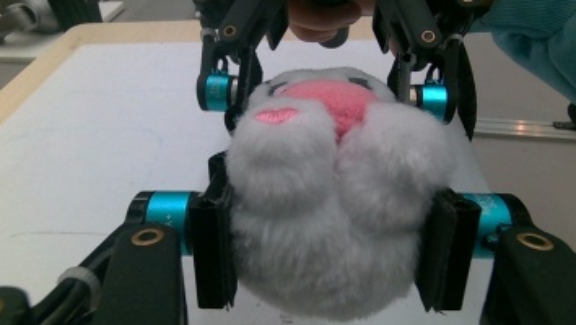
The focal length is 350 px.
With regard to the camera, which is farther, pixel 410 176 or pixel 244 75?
pixel 244 75

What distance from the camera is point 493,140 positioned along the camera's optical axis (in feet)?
4.461

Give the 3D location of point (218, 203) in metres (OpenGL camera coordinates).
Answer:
(-0.015, -0.009, -0.076)

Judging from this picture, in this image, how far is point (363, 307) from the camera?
80mm

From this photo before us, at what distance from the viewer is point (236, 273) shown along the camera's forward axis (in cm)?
8.3

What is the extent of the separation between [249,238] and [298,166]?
0.020m

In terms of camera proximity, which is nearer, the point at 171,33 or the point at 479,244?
the point at 479,244

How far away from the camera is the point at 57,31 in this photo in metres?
1.965

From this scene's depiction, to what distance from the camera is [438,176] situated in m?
0.077

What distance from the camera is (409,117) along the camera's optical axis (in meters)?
0.081

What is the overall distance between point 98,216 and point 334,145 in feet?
0.925

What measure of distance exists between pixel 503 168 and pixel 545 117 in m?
0.346

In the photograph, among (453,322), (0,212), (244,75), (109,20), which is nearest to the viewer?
(244,75)

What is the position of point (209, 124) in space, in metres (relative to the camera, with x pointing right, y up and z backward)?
(-0.084, 0.041, -0.376)

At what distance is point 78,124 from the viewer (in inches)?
15.25

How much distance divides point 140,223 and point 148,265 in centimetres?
2.1

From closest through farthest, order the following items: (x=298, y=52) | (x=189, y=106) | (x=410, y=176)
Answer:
1. (x=410, y=176)
2. (x=189, y=106)
3. (x=298, y=52)

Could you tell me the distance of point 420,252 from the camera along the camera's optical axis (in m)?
0.083

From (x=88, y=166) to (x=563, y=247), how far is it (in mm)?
369

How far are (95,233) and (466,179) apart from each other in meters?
0.313

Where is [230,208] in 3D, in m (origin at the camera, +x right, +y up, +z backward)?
(-0.013, -0.011, -0.081)

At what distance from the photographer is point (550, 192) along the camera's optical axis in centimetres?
117.6

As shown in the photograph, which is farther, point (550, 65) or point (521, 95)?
point (521, 95)
